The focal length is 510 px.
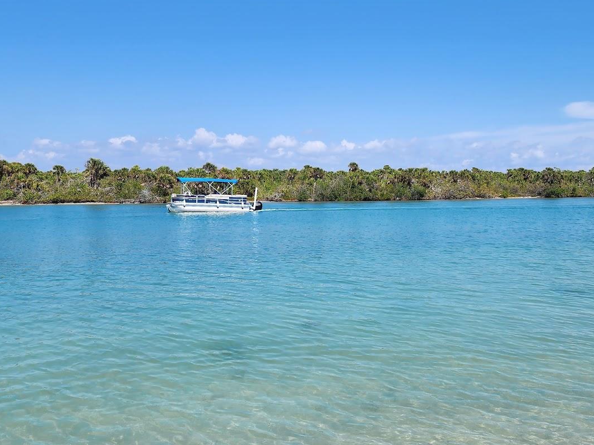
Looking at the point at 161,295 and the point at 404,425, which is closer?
the point at 404,425

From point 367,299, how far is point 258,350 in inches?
232

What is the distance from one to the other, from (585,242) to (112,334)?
101 feet

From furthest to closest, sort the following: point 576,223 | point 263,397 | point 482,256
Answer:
1. point 576,223
2. point 482,256
3. point 263,397

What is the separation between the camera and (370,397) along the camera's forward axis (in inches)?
332

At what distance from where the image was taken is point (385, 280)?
20137 mm

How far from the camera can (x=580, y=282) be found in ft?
58.7

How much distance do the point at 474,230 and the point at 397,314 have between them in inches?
1381

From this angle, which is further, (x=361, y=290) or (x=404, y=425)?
(x=361, y=290)

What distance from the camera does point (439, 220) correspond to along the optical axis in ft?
214

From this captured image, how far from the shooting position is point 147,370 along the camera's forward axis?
410 inches

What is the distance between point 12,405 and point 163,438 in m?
3.09

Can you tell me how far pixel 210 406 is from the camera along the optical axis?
8488mm

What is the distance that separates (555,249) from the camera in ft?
94.6

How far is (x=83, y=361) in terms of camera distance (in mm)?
11214

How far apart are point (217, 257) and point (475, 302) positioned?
18.3 metres

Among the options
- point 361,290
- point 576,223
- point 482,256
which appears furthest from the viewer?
point 576,223

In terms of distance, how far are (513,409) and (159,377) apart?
6319 mm

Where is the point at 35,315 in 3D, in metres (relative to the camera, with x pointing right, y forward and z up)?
(-7.51, 15.92, -2.71)

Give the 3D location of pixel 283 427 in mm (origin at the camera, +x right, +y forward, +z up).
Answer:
(-173, 7537, -2971)

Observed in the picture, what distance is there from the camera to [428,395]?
834 cm

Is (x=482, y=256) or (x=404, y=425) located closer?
(x=404, y=425)

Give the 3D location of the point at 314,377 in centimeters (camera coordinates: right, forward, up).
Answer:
(34, 952, -286)
